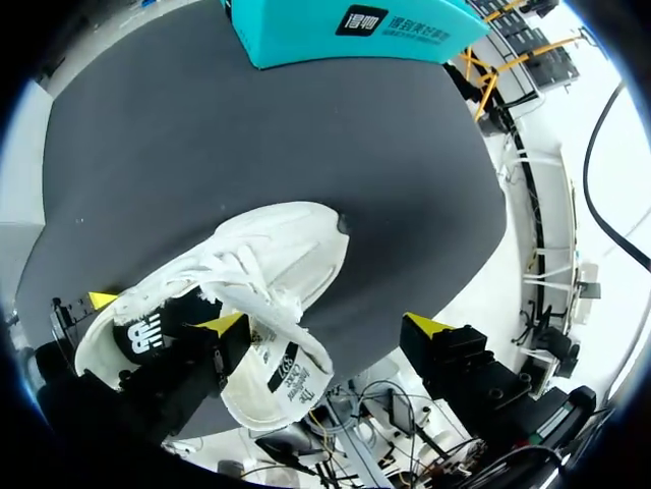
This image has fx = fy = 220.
**Report the depth value at point (241, 341). Answer in centimeters. Just the number.**
9.9

**Work out whether point (353, 162) or point (317, 406) is the more distant one.**
point (317, 406)

**Measure how far point (483, 213) and point (317, 406) are from each other. Answer in centimeters. Just the number.**
110.2

**does point (409, 295) sit further than 60 cm away from the lens**
No.

